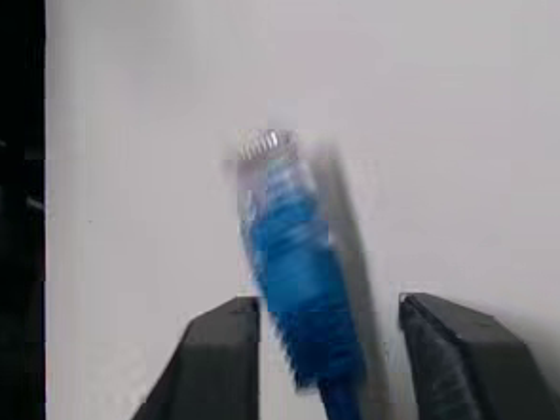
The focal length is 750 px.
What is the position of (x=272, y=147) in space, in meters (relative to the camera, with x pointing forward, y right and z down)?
(0.142, -0.001, -0.012)

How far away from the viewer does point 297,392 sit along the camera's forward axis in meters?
0.120

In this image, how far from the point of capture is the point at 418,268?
116 millimetres

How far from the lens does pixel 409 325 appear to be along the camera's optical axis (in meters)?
0.095

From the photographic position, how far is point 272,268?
0.113 metres

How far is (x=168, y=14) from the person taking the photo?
0.627ft

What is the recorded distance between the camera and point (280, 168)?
5.08 inches

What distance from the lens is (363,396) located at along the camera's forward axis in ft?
0.376

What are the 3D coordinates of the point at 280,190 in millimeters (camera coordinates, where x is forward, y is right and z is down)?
(122, 0, -3)

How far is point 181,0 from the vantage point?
0.617ft

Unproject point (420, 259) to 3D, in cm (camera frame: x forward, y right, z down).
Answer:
(11.7, 2.2, 0.8)

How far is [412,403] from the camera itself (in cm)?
10.9

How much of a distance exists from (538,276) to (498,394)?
3.6 cm
